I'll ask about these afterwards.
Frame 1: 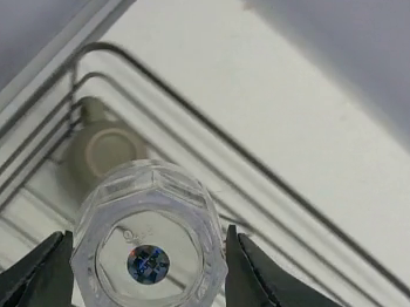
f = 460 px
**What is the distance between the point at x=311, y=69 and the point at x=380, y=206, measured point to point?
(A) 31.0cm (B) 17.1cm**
B

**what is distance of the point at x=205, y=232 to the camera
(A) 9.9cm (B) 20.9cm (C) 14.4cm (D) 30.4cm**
C

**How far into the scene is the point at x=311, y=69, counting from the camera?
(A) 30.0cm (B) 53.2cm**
B

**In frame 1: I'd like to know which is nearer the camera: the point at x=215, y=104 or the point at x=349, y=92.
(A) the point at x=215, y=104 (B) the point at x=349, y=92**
A

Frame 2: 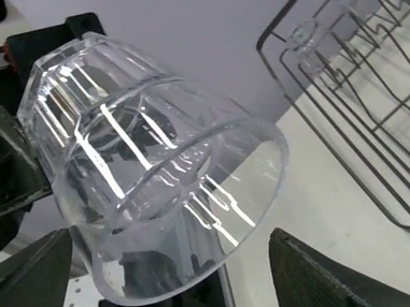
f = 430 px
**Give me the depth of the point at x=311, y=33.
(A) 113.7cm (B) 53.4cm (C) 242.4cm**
B

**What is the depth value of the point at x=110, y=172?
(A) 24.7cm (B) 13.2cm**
B

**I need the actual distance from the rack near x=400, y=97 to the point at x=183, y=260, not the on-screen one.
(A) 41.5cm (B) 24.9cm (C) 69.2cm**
A

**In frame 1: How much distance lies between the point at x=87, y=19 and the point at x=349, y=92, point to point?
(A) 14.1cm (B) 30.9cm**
B

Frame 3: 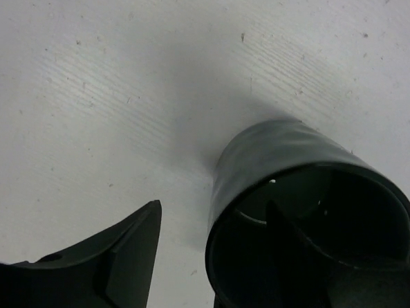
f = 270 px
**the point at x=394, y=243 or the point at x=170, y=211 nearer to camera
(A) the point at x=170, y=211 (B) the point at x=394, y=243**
B

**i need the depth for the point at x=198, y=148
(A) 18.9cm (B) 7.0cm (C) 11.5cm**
A

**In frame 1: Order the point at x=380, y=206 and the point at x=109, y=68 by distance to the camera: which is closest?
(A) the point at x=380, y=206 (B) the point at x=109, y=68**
B

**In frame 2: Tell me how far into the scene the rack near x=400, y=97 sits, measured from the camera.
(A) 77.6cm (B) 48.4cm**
B

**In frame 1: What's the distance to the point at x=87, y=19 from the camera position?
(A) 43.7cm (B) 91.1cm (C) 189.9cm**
A

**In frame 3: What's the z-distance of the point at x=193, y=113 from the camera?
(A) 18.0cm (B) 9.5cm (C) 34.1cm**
A

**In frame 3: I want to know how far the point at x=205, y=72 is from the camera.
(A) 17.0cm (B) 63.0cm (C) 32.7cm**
A

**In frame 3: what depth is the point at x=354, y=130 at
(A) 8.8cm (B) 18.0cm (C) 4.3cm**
B

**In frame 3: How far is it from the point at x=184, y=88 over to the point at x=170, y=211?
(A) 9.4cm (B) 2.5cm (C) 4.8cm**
A

